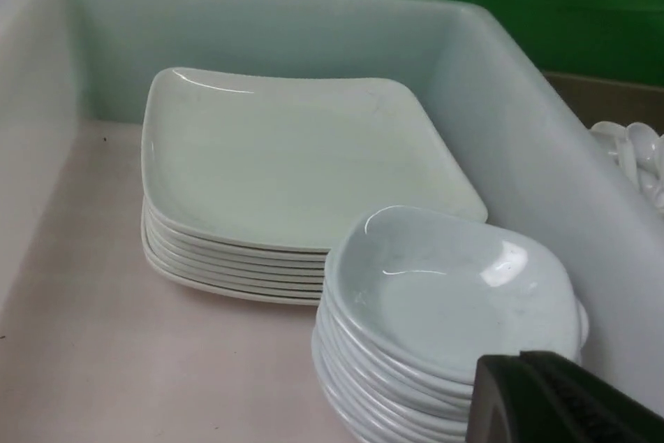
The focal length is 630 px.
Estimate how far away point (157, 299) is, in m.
0.440
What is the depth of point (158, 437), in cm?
35.6
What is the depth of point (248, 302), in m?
0.445
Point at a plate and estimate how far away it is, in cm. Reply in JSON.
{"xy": [281, 156], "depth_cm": 52.3}
